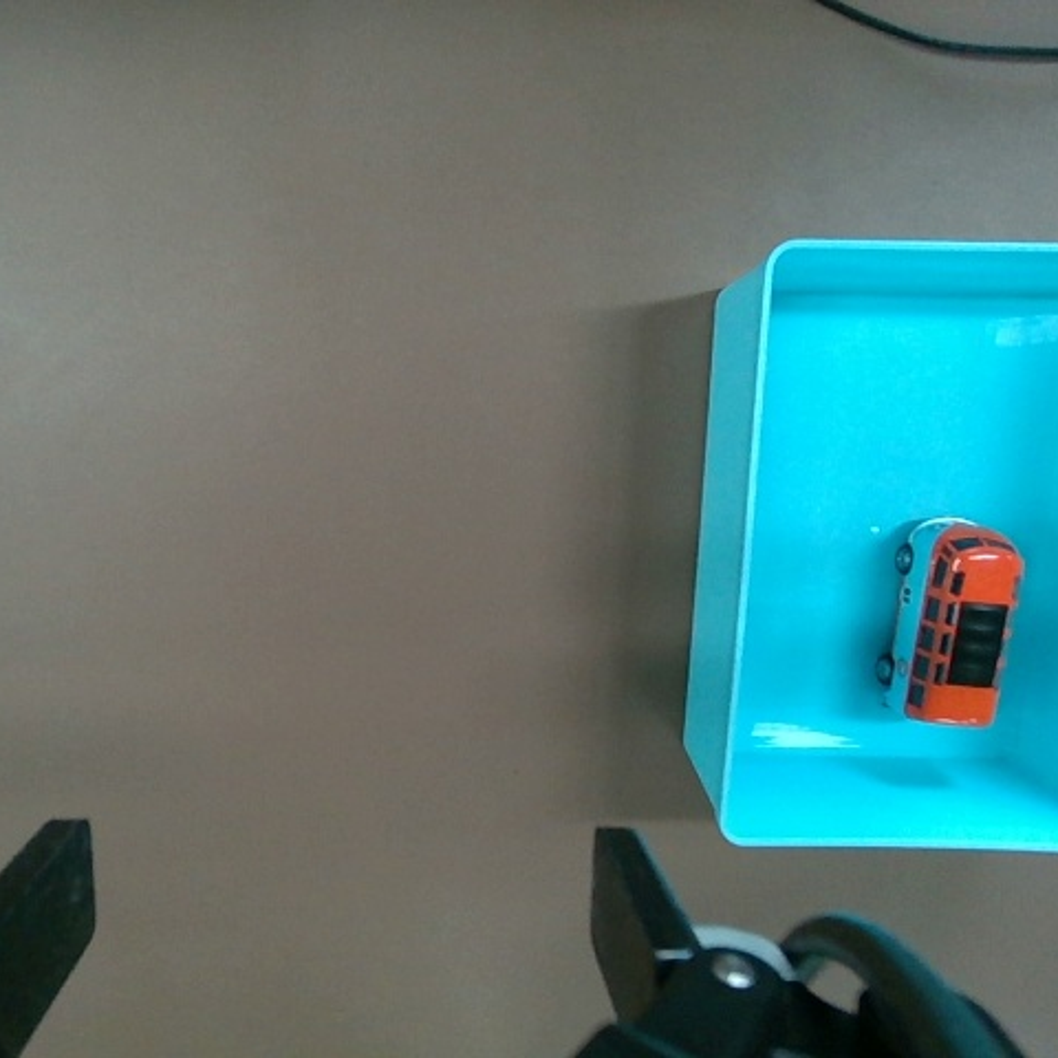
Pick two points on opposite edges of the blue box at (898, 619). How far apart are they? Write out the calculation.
Physical span: about 31.1 cm
Endpoints: (894, 844), (905, 242)
Span in pixels = sqrt((905 - 894)^2 + (844 - 242)^2) = 602 px
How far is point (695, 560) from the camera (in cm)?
53.8
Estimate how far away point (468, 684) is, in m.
0.552
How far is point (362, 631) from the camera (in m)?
0.548
